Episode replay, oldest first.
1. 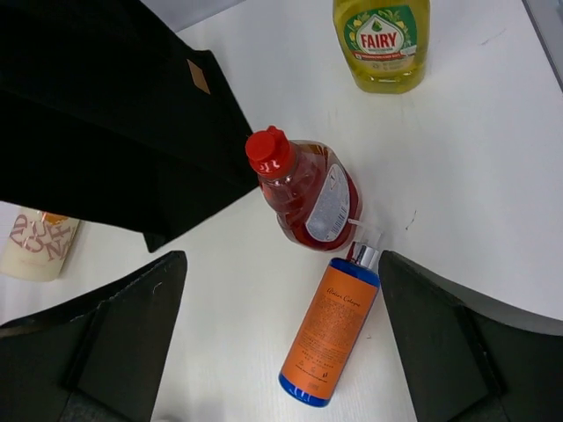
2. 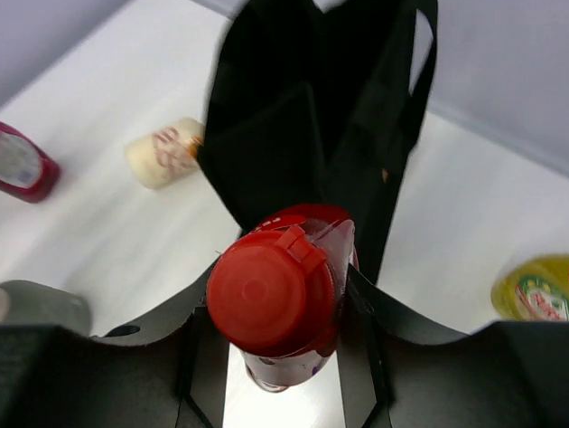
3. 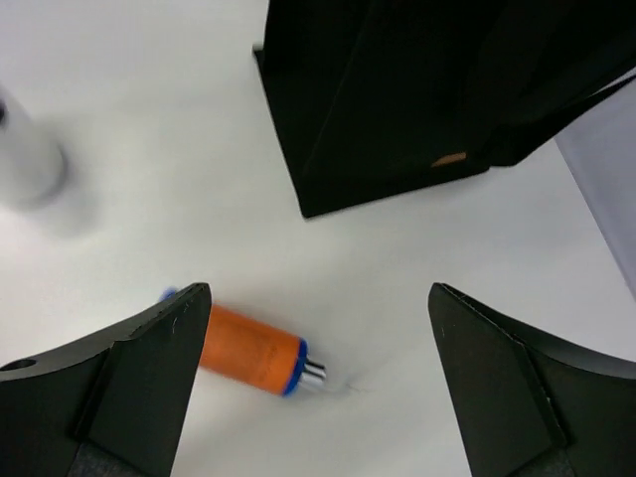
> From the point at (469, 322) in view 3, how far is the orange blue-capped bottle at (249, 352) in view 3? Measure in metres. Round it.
About 0.25 m
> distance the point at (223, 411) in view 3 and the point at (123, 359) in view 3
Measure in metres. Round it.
About 0.31 m
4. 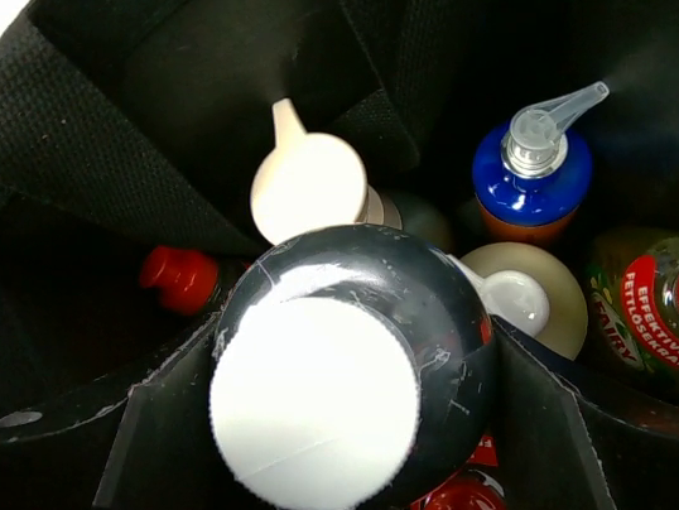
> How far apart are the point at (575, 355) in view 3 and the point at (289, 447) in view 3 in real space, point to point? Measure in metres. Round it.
About 0.35 m
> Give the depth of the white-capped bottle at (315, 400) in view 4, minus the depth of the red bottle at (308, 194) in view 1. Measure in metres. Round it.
-0.18 m
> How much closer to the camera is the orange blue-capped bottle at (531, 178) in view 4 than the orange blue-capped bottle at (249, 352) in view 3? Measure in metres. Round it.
0.11 m
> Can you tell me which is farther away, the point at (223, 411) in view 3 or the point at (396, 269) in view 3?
The point at (396, 269) in view 3
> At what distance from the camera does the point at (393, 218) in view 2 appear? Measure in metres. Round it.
About 0.53 m
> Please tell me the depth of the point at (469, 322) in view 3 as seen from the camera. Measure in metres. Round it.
About 0.11 m
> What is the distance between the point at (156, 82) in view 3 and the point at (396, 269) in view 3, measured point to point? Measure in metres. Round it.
About 0.32 m
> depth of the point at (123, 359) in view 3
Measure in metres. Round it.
About 0.09 m
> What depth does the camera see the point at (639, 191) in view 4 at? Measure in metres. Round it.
About 0.20 m
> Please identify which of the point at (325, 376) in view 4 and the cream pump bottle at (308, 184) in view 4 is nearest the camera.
The point at (325, 376) in view 4
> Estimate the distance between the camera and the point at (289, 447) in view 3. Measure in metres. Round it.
About 0.37 m
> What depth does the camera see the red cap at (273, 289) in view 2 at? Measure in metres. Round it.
About 0.08 m
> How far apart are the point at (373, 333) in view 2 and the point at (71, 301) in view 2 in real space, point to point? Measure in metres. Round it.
About 0.51 m
